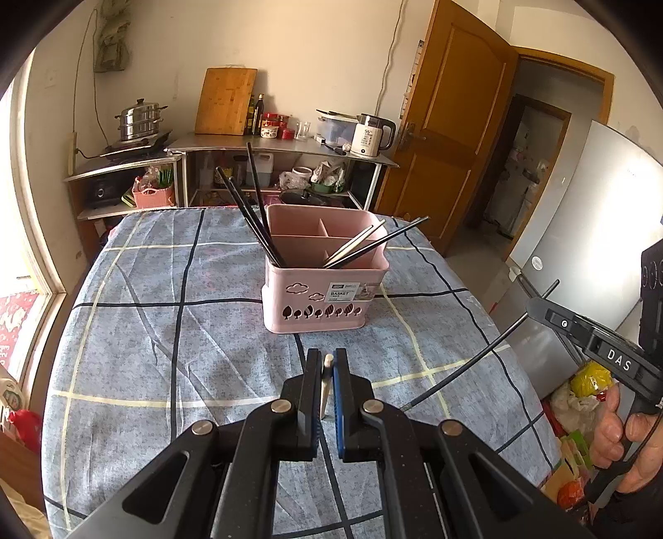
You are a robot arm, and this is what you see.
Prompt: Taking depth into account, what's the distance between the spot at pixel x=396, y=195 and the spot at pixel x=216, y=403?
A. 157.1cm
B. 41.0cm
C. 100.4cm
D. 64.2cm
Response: A

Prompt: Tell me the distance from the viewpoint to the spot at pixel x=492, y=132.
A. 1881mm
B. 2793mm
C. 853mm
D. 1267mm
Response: D

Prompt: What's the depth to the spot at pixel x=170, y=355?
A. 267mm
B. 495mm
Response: A

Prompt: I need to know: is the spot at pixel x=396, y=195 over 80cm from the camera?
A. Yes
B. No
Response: A

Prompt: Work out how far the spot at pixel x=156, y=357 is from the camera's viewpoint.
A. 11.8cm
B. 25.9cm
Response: B

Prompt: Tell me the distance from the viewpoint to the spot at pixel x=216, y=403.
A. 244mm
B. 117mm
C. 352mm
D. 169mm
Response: A

